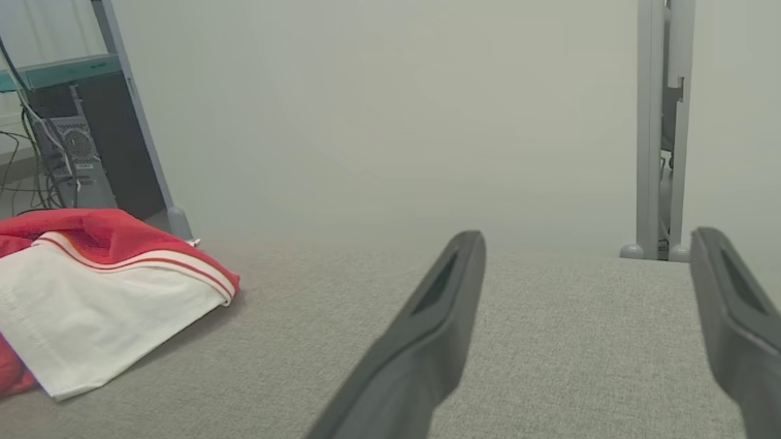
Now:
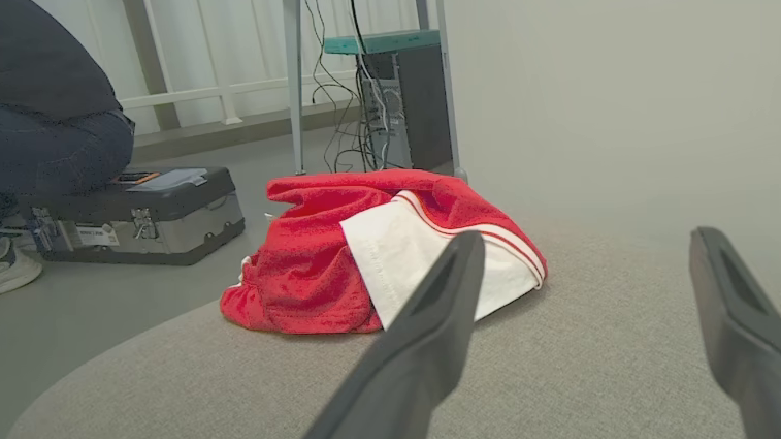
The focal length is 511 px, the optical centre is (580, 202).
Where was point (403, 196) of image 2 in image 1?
[47, 238]
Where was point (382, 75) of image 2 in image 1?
[57, 114]
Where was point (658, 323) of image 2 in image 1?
[357, 308]
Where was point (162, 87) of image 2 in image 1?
out of view
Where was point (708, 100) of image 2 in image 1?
[425, 101]
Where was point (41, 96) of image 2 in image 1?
out of view
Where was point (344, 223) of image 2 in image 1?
out of view
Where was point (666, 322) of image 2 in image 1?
[365, 305]
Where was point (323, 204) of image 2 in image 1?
out of view
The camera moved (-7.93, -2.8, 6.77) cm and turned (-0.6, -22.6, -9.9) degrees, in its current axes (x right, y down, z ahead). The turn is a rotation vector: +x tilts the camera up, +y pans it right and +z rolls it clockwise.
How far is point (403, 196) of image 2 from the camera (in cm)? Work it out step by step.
Match in image 1: (47, 238)
Lens distortion: too large to triangulate
Depth by eye ≈ 41.9 cm
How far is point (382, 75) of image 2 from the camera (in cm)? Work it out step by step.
Match in image 1: (57, 114)
Lens distortion: too large to triangulate
Depth by eye ≈ 187.1 cm
